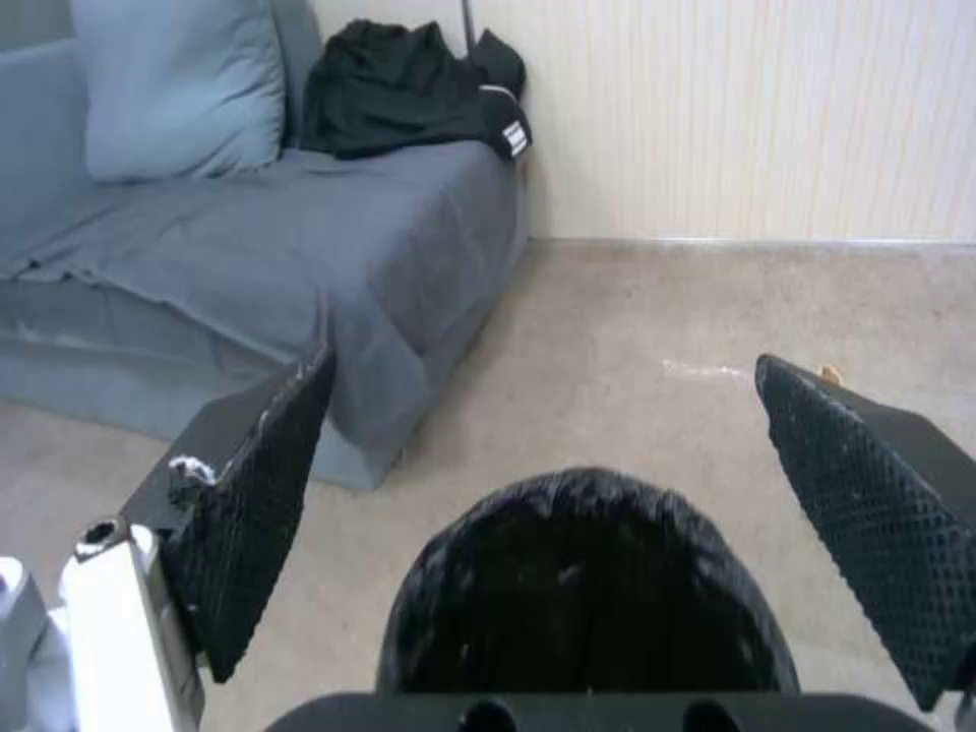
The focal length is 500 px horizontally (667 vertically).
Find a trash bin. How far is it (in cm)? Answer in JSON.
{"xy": [581, 581], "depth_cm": 39.7}
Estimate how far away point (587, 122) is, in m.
1.16
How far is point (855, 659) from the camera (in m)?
0.51
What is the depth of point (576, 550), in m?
0.39
